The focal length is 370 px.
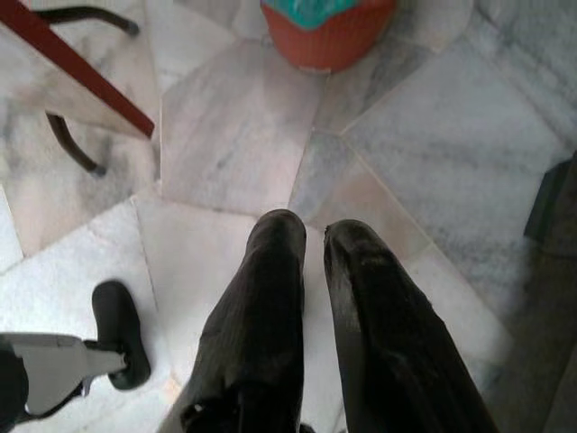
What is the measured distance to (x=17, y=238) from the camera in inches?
26.56

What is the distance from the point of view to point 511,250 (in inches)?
25.23

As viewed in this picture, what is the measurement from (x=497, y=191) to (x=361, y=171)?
0.247 m

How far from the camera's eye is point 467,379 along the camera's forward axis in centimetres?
7.2

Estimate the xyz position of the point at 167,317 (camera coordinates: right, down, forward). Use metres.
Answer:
(-0.218, 0.186, 0.655)

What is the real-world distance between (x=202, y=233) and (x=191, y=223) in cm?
2.7

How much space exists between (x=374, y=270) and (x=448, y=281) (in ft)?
2.102

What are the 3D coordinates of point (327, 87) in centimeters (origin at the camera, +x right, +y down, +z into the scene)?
(7.4, -23.4, 66.3)

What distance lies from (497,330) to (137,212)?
0.683m

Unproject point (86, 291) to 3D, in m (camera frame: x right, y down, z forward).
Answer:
(-0.371, 0.142, 0.665)

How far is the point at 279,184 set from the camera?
660mm

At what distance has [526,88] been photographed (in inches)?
25.76

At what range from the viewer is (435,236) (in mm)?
646

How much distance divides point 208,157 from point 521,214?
0.575m

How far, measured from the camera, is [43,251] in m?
0.671

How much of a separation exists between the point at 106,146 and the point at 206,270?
0.975 ft

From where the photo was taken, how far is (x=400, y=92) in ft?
2.159

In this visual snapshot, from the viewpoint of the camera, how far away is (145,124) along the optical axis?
381mm
